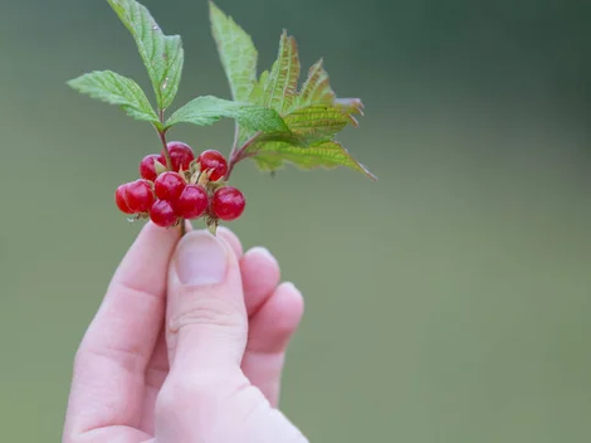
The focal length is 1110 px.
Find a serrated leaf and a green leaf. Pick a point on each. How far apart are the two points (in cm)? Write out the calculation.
Serrated leaf: pixel (229, 111), depth ≈ 30.2 cm
Green leaf: pixel (150, 44), depth ≈ 31.1 cm
Gap in the image plane ≈ 2.9 cm
Depth gap = 31.1 - 30.2 = 0.9 cm
Distance = sqrt(gap in the image plane^2 + depth gap^2) = sqrt(2.9^2 + 0.9^2) = 3.0 cm
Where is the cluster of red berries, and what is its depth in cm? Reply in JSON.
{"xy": [181, 189], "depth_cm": 30.5}
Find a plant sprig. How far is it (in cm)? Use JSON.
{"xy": [252, 100], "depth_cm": 32.9}
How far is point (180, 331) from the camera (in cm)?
31.5
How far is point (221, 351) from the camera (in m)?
0.306
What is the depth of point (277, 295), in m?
0.388
